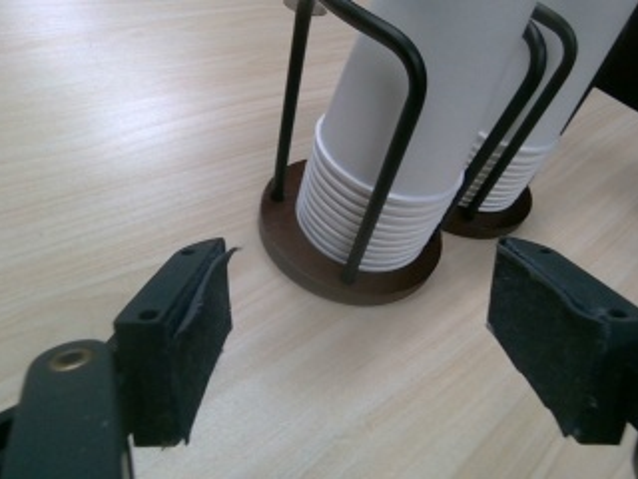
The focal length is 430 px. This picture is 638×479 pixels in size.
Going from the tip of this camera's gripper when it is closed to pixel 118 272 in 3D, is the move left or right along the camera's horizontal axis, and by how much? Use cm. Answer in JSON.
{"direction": "left", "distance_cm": 10.5}

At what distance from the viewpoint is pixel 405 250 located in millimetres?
223

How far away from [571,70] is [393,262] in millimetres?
122

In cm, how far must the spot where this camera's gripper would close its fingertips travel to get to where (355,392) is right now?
10.0

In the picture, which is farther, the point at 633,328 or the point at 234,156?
the point at 234,156

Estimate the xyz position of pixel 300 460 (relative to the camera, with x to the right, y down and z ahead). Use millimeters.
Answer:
(-7, 86, 169)

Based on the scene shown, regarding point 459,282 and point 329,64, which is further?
point 329,64

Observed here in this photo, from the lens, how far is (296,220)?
0.236 meters

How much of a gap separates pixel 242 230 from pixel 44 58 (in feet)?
0.674

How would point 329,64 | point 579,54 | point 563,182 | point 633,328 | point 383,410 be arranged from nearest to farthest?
point 633,328, point 383,410, point 579,54, point 563,182, point 329,64

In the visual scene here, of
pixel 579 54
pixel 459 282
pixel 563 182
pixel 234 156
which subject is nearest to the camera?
pixel 579 54

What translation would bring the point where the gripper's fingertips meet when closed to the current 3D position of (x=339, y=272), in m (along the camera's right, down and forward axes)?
(0.001, 0.009, 0.106)

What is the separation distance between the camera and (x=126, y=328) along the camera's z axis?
67 millimetres

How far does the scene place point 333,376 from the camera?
19.5 cm

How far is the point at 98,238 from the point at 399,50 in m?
0.167

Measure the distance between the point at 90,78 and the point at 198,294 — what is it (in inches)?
11.24

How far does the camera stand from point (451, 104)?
6.49 inches

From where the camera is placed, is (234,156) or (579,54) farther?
(234,156)

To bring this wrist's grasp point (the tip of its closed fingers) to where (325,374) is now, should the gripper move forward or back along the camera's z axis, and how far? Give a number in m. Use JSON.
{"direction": "forward", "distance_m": 0.082}

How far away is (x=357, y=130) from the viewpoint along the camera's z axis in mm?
182

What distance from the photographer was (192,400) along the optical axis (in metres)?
0.077

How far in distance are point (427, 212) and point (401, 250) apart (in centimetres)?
2.7

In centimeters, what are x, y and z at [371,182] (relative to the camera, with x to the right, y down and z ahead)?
(2.3, -2.5, 18.9)

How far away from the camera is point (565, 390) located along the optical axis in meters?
0.076

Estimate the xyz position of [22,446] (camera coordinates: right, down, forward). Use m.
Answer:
(-0.034, 0.024, 0.050)

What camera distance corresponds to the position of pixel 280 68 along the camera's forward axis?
369 millimetres

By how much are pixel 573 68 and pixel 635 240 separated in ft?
0.564
